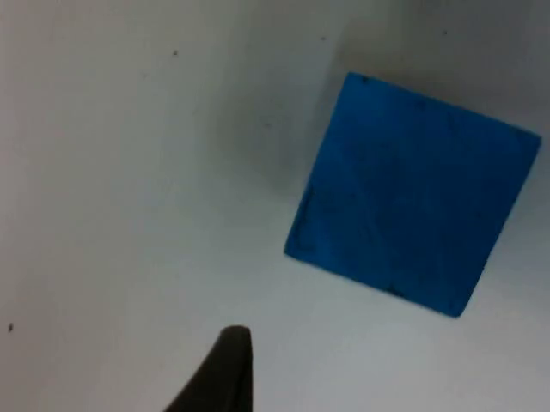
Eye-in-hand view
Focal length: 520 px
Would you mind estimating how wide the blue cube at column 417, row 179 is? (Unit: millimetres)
Roughly 49 millimetres.

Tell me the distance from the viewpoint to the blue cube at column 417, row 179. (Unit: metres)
Somewhere near 0.132 metres.

